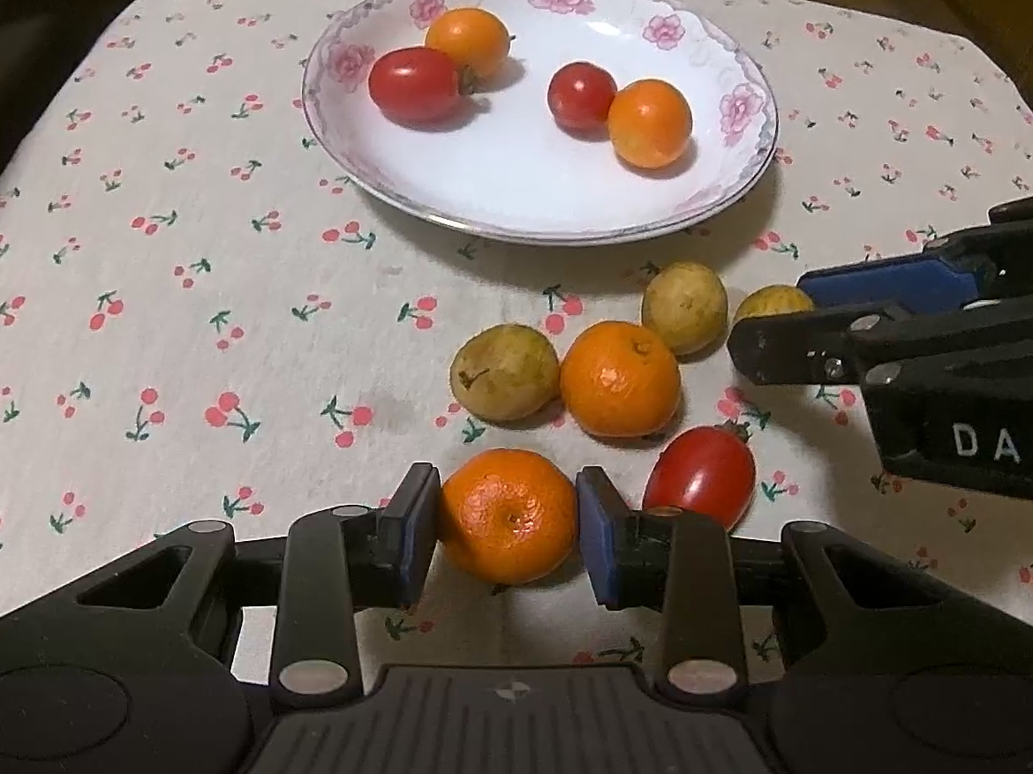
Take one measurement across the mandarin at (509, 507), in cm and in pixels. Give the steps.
Actual span ~ 3.2 cm
Opposite edges: (509, 449), (509, 585)
Span in the image = 585 - 449 = 136 px
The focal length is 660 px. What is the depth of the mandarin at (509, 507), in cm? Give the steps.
Distance = focal length * actual span / span in the image = 660 * 3.2 / 136 = 15.5 cm
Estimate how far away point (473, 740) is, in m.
0.051
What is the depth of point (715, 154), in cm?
24.4
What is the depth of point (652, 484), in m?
0.175
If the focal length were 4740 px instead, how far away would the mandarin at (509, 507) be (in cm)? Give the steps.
Distance = focal length * actual span / span in the image = 4740 * 3.2 / 136 = 111.5 cm
